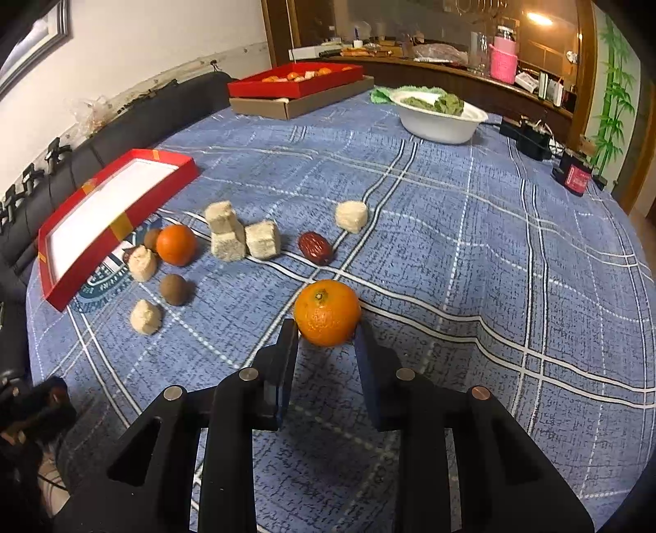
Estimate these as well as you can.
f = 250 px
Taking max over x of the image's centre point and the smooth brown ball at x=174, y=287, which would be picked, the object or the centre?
the centre
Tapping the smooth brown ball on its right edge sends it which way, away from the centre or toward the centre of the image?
away from the centre
